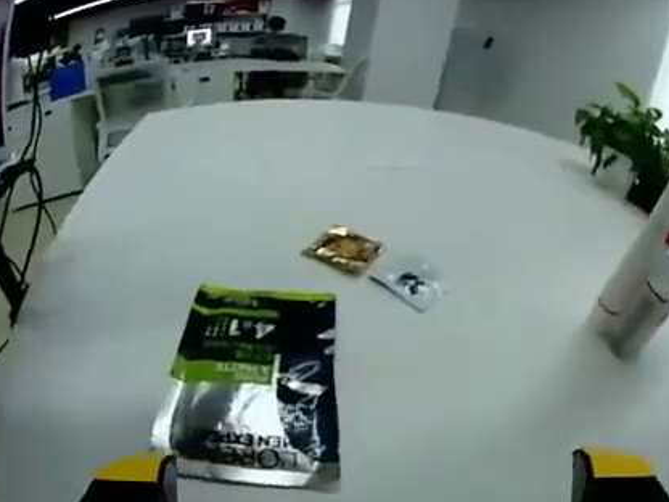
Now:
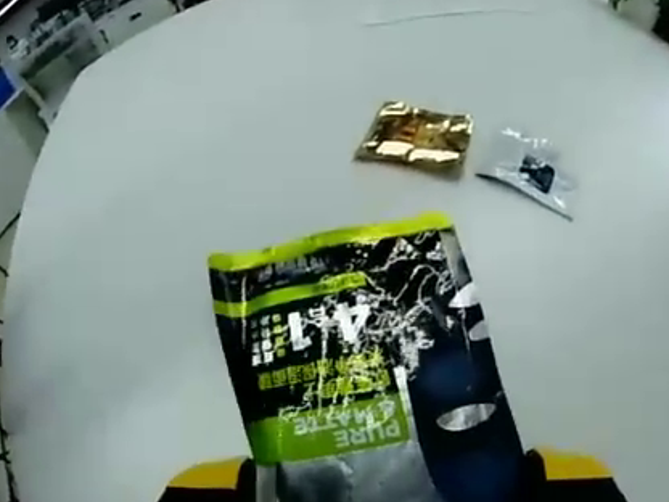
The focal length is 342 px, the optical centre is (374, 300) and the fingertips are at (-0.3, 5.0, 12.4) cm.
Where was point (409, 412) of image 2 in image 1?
[275, 374]
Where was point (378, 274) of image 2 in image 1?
[284, 314]
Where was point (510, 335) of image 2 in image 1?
[347, 359]
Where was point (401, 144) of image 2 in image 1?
[330, 251]
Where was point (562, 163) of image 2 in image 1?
[436, 280]
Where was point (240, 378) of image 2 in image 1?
[193, 338]
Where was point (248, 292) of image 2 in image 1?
[215, 304]
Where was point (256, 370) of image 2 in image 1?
[205, 337]
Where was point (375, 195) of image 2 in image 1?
[303, 276]
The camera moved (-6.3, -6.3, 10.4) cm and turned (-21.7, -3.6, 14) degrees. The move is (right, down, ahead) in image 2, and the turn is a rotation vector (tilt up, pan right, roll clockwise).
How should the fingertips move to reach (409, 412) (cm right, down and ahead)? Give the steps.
Match in image 1: (275, 374)
Lens distortion: small
Without the rotation = (275, 374) rotated by (21.7, 3.6, -14) degrees = (304, 262)
Shift in y = 262 − 412 = -150 px
Pixels from centre = 262 − 300 = -38 px
Depth = (focal length × move down − pixels from centre × move ahead) / shift = (342 × (-6.3) − (-38) × 10.4) / (-150) = (-2154.6 − (-395.2)) / (-150) = -1759.4 / (-150) = 11.7 cm
Right of the camera ≈ 1.2 cm
Down from the camera ≈ 4.0 cm
From the fingertips = (right, down, depth) − fingertips = (1.2, 4.0, 11.7) − (-0.3, 5.0, 12.4) = (1.5, -1.0, -0.7) cm
Would closing now pinch that exact spot? maybe
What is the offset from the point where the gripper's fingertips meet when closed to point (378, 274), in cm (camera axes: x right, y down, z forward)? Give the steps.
Match in image 1: (284, 314)
Lens distortion: small
Without the rotation = (284, 314) rotated by (21.7, 3.6, -14) degrees = (293, 202)
Shift in x = 293 − 378 = -85 px
Pixels from centre = 293 − 374 = -81 px
Depth = (focal length × move right − pixels from centre × move ahead) / shift = (342 × (-6.3) − (-81) × 10.4) / (-85) = (-2154.6 − (-842.4)) / (-85) = -1312.2 / (-85) = 15.4 cm
Right of the camera = (x − centre x) × depth / focal length = (378 − 374) × 15.4 / 342 = 0.2 cm
Down from the camera = (y − centre y) × depth / focal length = (274 − 300) × 15.4 / 342 = -1.2 cm
From the fingertips = (right, down, depth) − fingertips = (0.2, -1.2, 15.4) − (-0.3, 5.0, 12.4) = (0.5, -6.2, 3.0) cm
Would closing now pinch that exact spot? no
